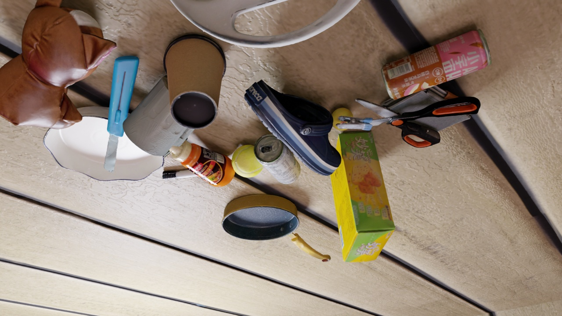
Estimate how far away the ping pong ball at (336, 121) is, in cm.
71.7
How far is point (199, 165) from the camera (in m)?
0.749
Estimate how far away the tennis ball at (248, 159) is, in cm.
79.3
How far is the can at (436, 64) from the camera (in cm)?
60.8
